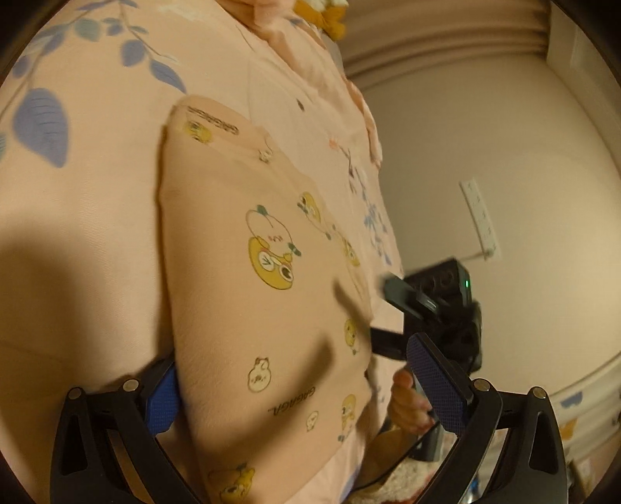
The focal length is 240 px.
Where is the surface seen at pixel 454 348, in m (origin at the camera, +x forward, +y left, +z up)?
(0.173, -0.128, -0.073)

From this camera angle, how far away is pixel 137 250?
0.268 feet

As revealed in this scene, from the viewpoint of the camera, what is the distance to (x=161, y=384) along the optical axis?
64 millimetres

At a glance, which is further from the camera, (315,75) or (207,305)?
(315,75)

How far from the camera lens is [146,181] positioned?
9.0 centimetres

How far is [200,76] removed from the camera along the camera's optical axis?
0.141 m

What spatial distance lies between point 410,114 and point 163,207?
1.574m

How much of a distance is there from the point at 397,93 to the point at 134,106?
1702 millimetres

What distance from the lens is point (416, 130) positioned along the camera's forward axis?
1.146 meters

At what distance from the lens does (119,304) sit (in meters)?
0.070

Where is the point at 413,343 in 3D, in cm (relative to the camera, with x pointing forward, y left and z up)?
(9.7, -4.8, -3.5)

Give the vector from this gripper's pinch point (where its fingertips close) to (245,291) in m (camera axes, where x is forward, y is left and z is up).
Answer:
(-0.036, 0.025, 0.024)

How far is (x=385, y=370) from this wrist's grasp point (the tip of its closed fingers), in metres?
0.279

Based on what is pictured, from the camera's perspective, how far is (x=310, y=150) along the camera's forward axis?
1.025 ft

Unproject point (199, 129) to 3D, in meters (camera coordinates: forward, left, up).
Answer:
(0.117, 0.066, 0.082)

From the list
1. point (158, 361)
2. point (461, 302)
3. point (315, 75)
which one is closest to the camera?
point (158, 361)

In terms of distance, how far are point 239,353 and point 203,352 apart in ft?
0.046

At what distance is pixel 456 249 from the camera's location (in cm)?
100.1

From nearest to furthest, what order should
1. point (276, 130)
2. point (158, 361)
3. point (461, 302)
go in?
point (158, 361) < point (461, 302) < point (276, 130)

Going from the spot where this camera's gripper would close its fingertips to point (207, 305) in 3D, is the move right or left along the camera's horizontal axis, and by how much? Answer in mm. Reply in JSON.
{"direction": "left", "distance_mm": 37}

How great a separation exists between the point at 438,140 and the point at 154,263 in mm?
1453

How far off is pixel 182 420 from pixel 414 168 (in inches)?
54.33

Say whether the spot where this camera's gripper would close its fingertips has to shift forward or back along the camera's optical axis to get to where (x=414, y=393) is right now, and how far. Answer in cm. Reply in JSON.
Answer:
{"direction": "forward", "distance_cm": 5.9}

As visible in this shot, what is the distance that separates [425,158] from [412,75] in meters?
0.747

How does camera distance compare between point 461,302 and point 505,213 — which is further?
point 505,213

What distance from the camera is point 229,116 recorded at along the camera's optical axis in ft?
0.493

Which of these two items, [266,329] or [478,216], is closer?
[266,329]
